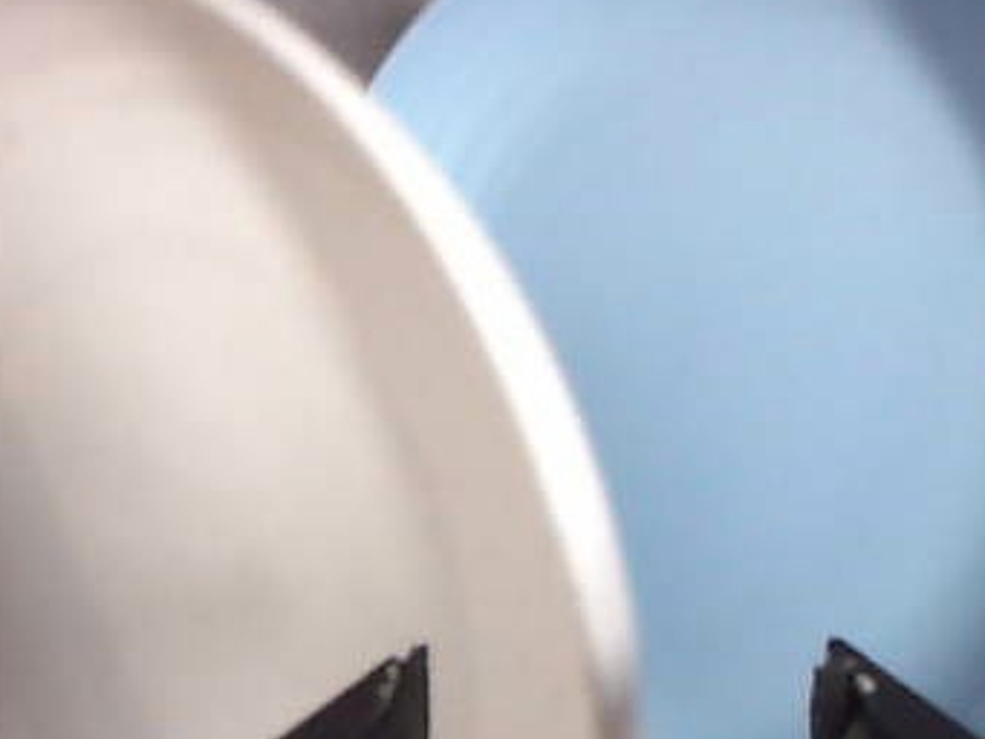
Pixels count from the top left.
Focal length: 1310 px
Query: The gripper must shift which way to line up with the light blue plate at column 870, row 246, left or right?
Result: Right.
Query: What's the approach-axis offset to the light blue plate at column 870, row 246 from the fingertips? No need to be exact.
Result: 13 cm.
